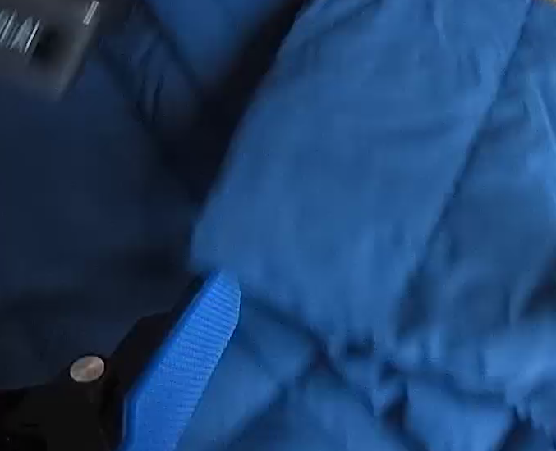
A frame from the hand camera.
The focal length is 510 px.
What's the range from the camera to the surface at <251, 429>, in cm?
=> 11.0
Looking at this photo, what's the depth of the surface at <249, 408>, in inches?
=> 4.4
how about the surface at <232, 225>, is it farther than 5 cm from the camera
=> yes
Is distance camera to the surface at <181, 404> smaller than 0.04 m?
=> no
